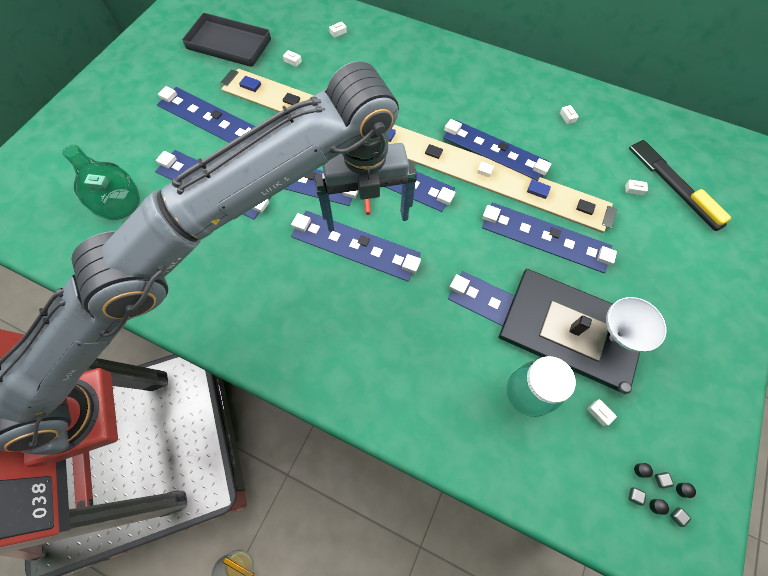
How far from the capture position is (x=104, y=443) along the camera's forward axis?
925mm

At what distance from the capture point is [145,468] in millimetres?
1354

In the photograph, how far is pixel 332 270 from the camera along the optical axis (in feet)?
3.354

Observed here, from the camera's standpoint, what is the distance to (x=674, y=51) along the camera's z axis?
1204 millimetres

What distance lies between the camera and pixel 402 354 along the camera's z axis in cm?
94.4

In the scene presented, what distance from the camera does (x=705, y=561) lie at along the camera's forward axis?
2.616 ft

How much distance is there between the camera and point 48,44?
6.394 ft

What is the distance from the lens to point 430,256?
1.040m

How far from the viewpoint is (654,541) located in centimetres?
80.9

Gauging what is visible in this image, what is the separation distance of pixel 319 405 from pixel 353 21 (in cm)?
115.6

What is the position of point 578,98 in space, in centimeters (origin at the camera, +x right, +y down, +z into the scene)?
(54.6, -53.2, 124.8)

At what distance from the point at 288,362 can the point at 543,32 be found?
119.5 centimetres

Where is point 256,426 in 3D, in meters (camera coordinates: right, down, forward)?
(-0.456, 0.495, 1.590)

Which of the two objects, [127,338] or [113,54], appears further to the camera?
[127,338]

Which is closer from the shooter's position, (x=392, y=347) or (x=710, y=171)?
(x=392, y=347)

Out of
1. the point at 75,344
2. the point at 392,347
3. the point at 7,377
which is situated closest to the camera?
the point at 75,344

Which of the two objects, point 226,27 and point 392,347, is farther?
point 226,27

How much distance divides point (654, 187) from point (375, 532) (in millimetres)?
1319

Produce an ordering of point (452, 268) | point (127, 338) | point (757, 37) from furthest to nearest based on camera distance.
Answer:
point (127, 338), point (757, 37), point (452, 268)

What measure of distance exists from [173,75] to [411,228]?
833 millimetres

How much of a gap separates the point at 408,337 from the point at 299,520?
35.48 inches

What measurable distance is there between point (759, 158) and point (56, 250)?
1.774 meters

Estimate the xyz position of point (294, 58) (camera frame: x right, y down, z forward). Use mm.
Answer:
(-255, -654, 1267)
